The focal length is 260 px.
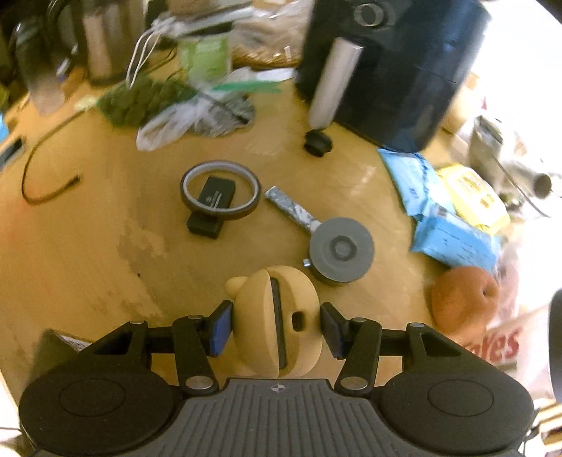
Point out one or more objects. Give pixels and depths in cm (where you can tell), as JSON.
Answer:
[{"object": "flat mottled grey strip", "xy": [290, 207], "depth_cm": 27.4}, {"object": "grey disc-topped cylinder", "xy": [341, 251], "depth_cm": 21.8}, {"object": "pale inner band", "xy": [220, 193]}, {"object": "worn yellow-brown wooden table", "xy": [105, 253], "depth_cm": 23.4}, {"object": "brown round fruit", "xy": [464, 297], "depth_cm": 20.3}, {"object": "silver handle", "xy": [335, 82], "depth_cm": 26.1}]

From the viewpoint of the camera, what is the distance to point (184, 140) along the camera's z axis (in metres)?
0.318

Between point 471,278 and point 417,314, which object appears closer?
point 471,278

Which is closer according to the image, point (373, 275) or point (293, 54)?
point (373, 275)

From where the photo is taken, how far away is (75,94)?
0.369 metres

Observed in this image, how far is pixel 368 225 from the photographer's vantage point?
0.290 m

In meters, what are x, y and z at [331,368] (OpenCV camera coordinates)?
(0.046, 0.107, 0.205)

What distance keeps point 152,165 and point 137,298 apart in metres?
0.168

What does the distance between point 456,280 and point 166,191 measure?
32.6cm

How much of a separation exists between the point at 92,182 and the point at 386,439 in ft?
1.215

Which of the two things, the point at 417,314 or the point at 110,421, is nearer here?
the point at 110,421

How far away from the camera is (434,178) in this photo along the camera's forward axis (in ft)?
1.037

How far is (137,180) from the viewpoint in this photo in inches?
11.04

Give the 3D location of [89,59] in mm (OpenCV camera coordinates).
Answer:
(-385, -374, 326)

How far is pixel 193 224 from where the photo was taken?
0.815 ft

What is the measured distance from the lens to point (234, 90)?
334 mm

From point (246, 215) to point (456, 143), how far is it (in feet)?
1.553

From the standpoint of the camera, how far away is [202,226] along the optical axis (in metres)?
0.248
